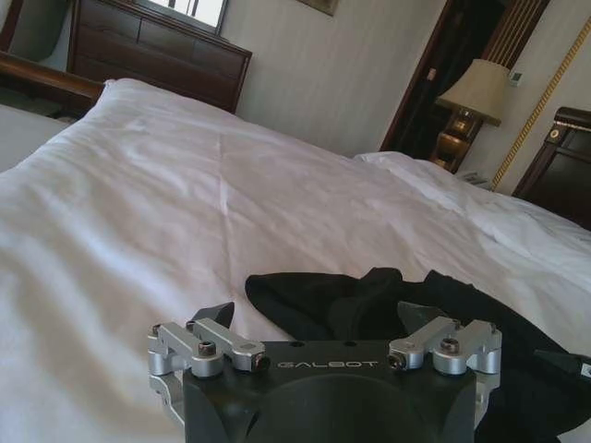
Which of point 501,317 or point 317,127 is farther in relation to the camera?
point 317,127

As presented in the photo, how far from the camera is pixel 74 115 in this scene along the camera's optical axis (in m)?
2.563

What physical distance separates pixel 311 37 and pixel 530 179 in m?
2.113

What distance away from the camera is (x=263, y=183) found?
0.751 metres

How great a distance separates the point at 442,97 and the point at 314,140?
4.721 feet

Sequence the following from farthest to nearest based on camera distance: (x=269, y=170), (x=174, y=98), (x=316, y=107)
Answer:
(x=316, y=107)
(x=174, y=98)
(x=269, y=170)

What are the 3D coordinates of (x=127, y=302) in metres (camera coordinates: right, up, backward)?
(-0.148, -0.067, -0.318)

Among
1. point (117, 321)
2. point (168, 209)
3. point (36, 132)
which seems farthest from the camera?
point (36, 132)

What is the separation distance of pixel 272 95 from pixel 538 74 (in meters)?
2.017

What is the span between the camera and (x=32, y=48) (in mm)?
2333

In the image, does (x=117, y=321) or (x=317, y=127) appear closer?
(x=117, y=321)

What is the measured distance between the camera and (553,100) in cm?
206.1

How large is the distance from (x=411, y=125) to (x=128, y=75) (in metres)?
2.490

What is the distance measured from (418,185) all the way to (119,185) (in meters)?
1.149

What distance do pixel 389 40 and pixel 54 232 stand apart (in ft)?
11.610

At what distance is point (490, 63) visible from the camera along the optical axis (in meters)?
2.196

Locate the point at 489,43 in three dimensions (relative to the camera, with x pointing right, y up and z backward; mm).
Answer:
(1390, 1313, -2587)

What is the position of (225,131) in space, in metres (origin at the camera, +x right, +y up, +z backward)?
(-0.202, 0.272, -1.042)

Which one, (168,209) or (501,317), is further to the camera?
(168,209)

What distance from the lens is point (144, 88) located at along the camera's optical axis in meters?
1.216

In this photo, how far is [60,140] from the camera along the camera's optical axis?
2.054ft

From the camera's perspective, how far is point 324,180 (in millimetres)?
954

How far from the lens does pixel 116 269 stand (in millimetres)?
353
